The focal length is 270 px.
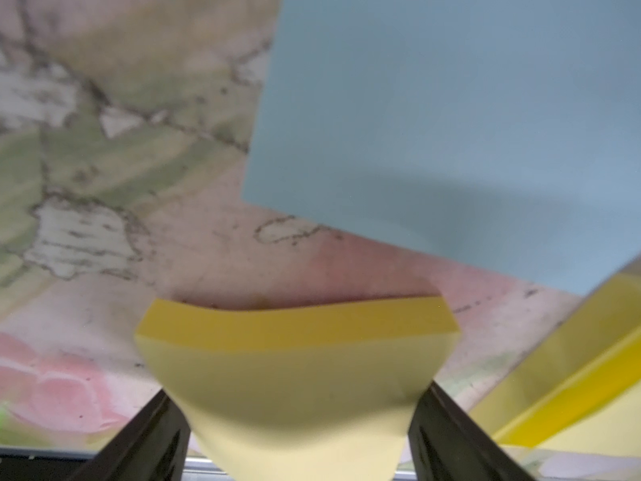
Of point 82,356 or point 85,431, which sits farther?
point 85,431

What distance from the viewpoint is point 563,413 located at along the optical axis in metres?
0.086

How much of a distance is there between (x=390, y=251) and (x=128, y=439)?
7.7 cm

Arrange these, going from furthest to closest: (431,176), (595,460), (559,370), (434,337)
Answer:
(595,460)
(559,370)
(434,337)
(431,176)

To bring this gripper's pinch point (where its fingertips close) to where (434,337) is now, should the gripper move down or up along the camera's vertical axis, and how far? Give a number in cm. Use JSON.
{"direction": "up", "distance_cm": 2.7}

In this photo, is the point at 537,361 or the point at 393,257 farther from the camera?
the point at 537,361

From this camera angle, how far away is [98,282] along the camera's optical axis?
6.5cm

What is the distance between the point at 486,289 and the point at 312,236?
5.0 centimetres

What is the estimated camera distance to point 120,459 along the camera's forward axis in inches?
2.28

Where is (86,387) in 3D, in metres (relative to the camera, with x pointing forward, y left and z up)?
(0.093, 0.086, -0.050)

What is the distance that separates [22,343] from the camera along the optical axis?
0.252 ft

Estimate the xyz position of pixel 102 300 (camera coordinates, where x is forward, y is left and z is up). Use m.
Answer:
(0.069, 0.059, -0.015)

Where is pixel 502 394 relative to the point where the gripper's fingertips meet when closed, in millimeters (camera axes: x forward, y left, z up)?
(9, -73, -4)

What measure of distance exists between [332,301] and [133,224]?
0.170ft

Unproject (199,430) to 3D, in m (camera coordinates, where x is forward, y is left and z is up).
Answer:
(0.078, 0.036, -0.053)

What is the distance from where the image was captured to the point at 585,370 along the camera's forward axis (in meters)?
0.081

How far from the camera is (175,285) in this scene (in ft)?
0.222

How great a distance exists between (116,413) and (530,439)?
0.496ft

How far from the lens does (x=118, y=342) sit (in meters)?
0.079

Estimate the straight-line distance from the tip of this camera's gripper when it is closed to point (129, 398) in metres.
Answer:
0.065

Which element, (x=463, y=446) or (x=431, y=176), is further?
(x=463, y=446)

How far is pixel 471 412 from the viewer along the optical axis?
0.384ft

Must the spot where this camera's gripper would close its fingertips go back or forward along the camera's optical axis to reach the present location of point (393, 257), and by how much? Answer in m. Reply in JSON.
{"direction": "back", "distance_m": 0.029}

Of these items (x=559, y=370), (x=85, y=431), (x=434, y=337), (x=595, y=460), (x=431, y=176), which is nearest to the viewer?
(x=431, y=176)

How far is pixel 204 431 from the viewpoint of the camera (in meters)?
0.078

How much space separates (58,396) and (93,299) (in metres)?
0.061

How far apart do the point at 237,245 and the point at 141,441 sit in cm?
5.2
